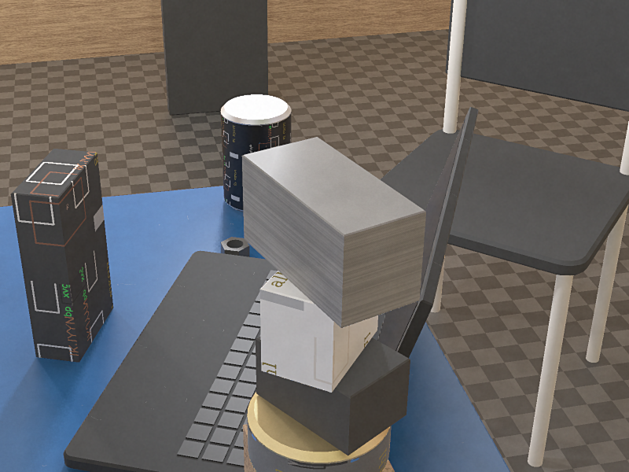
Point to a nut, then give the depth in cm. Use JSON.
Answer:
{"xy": [235, 247], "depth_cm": 102.2}

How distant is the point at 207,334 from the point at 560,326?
3.428ft

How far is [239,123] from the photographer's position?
1.04 m

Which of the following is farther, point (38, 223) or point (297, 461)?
point (38, 223)

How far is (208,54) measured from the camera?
3.30m

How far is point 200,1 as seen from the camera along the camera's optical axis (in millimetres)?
3203

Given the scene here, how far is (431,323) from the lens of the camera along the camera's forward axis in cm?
235.3

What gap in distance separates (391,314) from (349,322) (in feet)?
1.04

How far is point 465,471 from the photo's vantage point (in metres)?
0.76

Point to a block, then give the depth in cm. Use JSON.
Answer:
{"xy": [333, 230], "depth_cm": 48.0}

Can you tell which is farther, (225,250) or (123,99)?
(123,99)

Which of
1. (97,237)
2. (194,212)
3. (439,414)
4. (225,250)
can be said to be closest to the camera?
(439,414)

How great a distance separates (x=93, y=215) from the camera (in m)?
0.86

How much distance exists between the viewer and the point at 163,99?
11.452 ft

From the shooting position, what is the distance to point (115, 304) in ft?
3.08

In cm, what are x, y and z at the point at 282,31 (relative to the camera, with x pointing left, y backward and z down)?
(12.5, -398.7, -80.0)

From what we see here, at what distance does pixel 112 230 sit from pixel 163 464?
1.227 feet

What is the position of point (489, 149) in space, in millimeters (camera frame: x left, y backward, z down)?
(-361, -2097, -179)

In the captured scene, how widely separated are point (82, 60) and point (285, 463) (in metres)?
3.43
